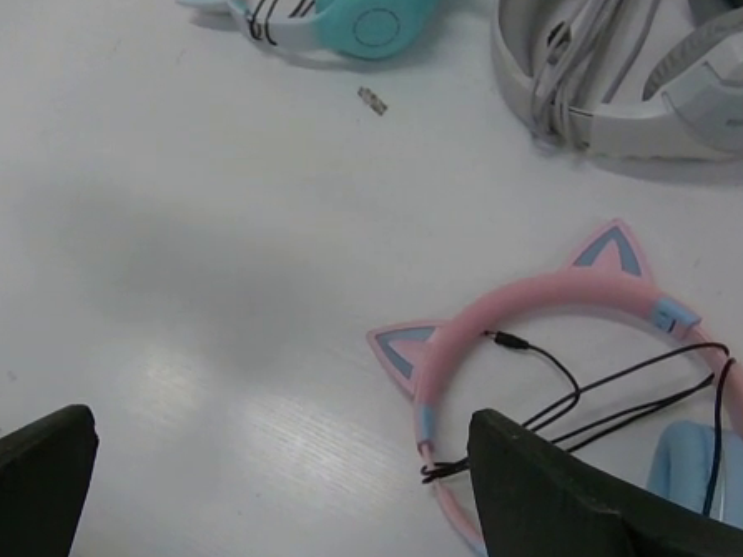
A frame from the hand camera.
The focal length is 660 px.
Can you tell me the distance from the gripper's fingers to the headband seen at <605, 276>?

301 millimeters

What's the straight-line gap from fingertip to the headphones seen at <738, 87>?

358 millimeters

